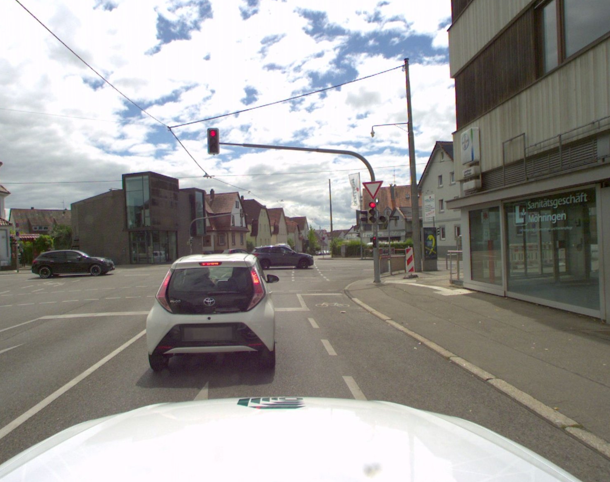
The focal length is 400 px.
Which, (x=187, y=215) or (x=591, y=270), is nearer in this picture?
(x=591, y=270)

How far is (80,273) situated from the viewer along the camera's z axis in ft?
77.6

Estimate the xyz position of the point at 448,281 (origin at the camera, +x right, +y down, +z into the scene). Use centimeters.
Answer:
(472, 137, 1404)

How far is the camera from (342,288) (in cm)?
1487

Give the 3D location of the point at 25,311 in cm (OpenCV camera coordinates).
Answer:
(-800, 200, 1065)

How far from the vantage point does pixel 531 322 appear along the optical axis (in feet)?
24.5

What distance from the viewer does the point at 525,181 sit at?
8570 millimetres

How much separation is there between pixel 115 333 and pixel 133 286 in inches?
437

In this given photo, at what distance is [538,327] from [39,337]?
874cm

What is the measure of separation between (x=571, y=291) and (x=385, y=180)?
814 cm

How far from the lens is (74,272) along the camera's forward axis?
23.4 metres

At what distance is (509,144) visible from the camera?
31.2 ft

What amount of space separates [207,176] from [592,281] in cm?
2585

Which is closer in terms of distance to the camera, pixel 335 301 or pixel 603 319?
pixel 603 319

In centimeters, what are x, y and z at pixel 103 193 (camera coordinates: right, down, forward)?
(-2420, -551, 4549)

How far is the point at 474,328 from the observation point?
7.28 m

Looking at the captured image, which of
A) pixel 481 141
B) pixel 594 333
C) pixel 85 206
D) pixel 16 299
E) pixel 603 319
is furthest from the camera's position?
pixel 85 206

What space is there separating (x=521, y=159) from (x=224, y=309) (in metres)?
7.57

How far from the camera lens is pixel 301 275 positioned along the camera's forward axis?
22184mm

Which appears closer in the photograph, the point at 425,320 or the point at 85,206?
the point at 425,320

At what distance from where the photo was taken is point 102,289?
16.4m

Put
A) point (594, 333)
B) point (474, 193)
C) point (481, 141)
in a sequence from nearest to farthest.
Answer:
point (594, 333), point (481, 141), point (474, 193)

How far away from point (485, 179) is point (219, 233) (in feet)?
177
